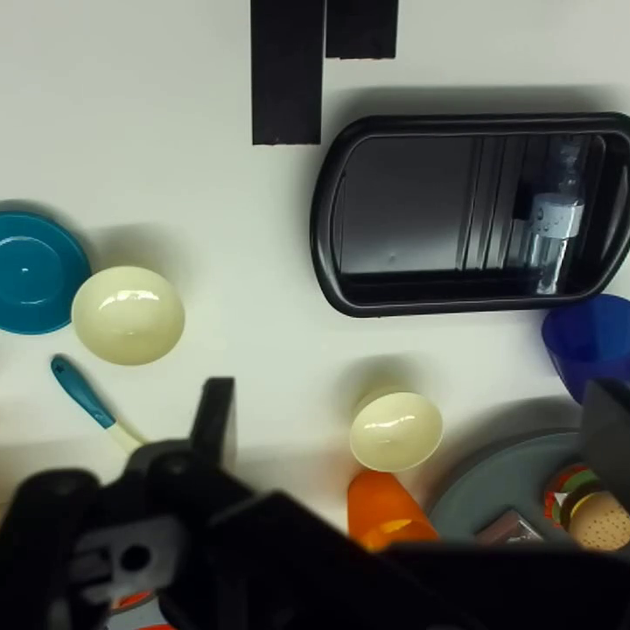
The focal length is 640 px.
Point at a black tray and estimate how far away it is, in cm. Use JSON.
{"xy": [429, 178], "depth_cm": 48.8}
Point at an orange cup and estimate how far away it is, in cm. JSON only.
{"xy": [386, 513], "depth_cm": 55.8}
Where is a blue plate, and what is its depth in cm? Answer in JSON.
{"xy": [20, 261], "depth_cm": 47.7}
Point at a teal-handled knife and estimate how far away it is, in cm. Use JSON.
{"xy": [66, 374], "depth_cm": 51.8}
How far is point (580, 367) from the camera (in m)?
0.518
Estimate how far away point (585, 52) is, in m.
0.461
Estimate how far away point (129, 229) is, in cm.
48.0
